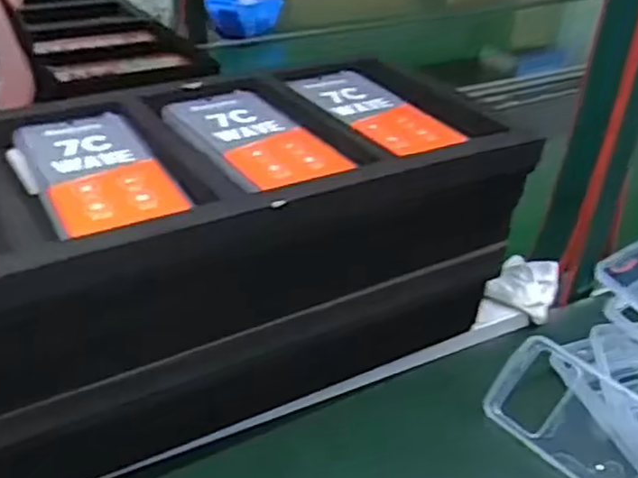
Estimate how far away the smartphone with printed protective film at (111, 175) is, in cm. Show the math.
Endpoints: (13, 134), (191, 207)
Actual size: about 12.6 cm
Apparent size = sqrt((191 - 13)^2 + (207 - 134)^2) = 192 px
Focal length: about 710 px
Depth = focal length * actual size / apparent size = 710 * 12.6 / 192 = 46.6 cm
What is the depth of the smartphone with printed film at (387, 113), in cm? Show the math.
Endpoints: (285, 82), (467, 138)
Actual size: about 14.9 cm
Apparent size = sqrt((467 - 285)^2 + (138 - 82)^2) = 190 px
Depth = focal length * actual size / apparent size = 710 * 14.9 / 190 = 55.7 cm
